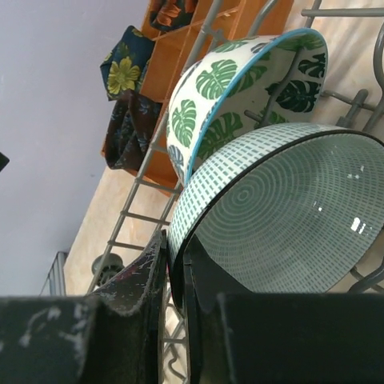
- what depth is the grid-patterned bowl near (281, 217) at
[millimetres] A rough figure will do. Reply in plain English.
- It's about 170 mm away.
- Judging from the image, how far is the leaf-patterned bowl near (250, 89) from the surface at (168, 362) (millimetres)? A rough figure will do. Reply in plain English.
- Looks like 250 mm.
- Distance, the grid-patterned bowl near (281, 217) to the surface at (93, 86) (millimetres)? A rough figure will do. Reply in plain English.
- 514 mm or so.
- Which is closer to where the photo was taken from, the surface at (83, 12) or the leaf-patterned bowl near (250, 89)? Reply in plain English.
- It looks like the leaf-patterned bowl near (250, 89) is nearer.
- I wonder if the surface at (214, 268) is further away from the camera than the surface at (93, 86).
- No.
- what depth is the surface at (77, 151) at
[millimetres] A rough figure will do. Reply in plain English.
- I'd estimate 628 mm.
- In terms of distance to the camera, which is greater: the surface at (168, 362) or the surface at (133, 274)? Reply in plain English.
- It would be the surface at (168, 362).
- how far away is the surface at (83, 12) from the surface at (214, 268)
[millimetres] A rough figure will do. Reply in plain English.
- approx 560 mm
